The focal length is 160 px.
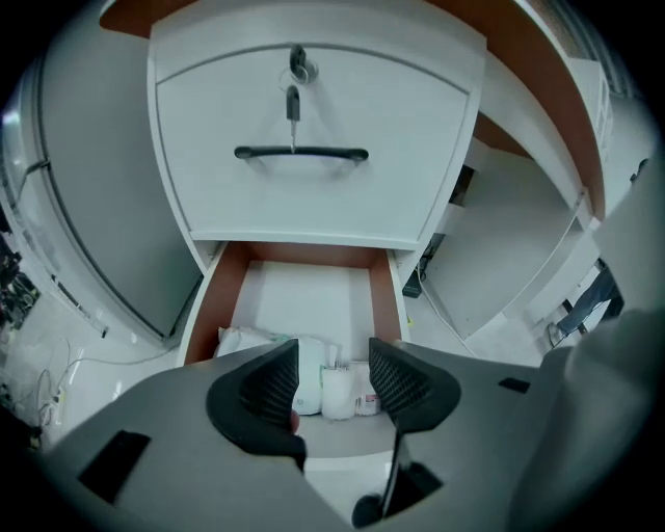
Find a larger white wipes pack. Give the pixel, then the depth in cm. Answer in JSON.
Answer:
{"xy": [237, 340], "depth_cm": 21.4}

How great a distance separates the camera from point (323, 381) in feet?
0.659

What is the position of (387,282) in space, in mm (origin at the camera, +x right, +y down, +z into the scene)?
(90, 33, 261)

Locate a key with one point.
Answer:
(293, 107)

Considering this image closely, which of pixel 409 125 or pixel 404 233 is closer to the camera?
pixel 409 125

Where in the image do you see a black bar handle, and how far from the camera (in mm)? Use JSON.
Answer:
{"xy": [309, 152], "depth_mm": 116}

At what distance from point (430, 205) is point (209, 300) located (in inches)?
13.80

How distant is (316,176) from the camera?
143mm

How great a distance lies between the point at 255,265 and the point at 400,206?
334mm

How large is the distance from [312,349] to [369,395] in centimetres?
11.3

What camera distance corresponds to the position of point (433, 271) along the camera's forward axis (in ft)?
2.717

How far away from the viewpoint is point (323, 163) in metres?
0.135

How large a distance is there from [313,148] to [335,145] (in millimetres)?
23

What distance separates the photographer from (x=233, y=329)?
22.5 cm

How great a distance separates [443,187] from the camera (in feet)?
0.489

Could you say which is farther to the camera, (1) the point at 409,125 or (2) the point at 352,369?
(2) the point at 352,369

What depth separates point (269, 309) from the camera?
30.3cm

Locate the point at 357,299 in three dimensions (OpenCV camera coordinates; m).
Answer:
(0.050, 0.080, 0.332)

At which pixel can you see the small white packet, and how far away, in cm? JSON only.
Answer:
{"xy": [338, 394], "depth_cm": 19.2}

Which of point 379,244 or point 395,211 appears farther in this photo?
point 379,244

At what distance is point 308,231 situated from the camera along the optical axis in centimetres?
18.6
